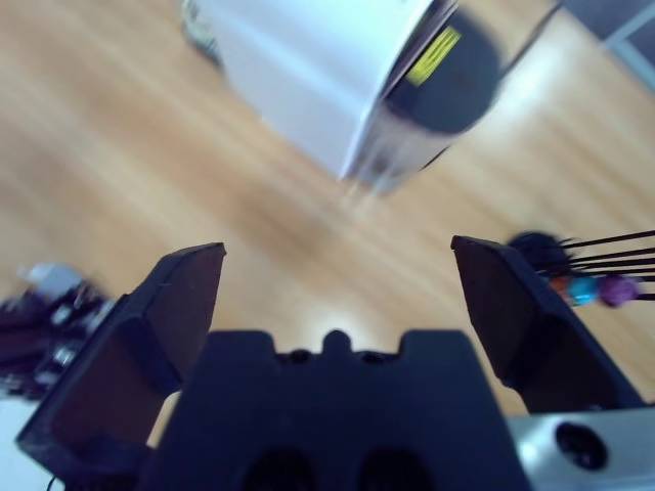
The difference in camera distance, the point at (105, 132) minus the machine at pixel (307, 73), is 11.7cm.
Of the point at (83, 152) and the point at (510, 48), the lower depth value goes to the point at (83, 152).
The point at (395, 261) has a depth from the camera of 38.5cm.
The point at (149, 165) lies at roughly 35.8cm from the camera.
Looking through the camera, the point at (370, 127) is about 25.3cm away.
